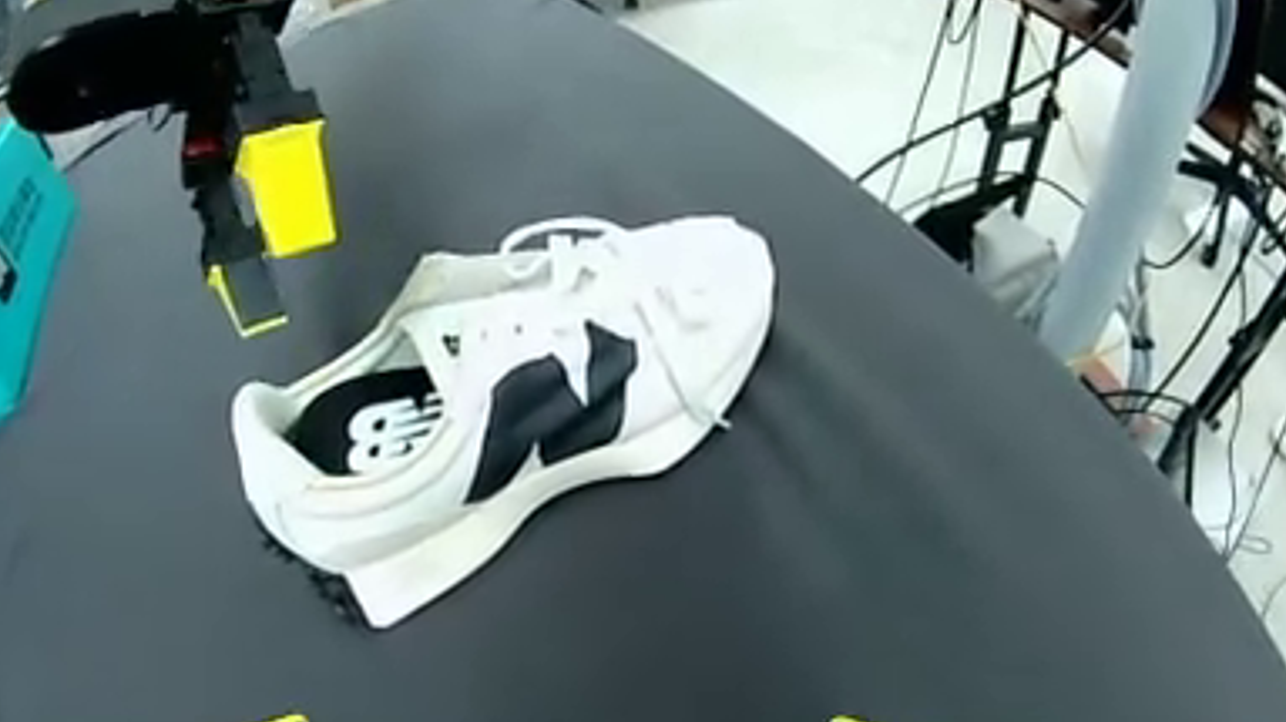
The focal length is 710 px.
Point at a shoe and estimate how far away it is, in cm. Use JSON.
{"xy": [552, 364], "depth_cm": 29.0}
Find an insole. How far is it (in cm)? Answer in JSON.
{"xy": [371, 421], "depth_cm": 30.2}
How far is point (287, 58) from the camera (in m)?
0.810
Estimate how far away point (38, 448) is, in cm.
44.5
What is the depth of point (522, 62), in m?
0.649
